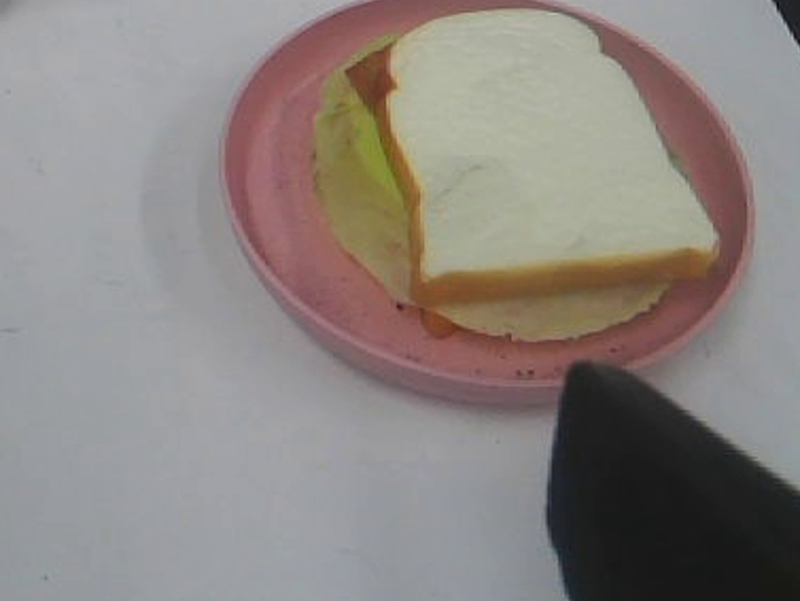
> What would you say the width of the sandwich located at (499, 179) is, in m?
approx. 0.129 metres
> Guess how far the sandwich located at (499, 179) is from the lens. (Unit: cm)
approx. 40.0 centimetres
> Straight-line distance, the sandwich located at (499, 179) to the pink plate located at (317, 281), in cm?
approx. 8.2 centimetres
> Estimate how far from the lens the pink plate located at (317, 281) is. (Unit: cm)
approx. 42.3 centimetres
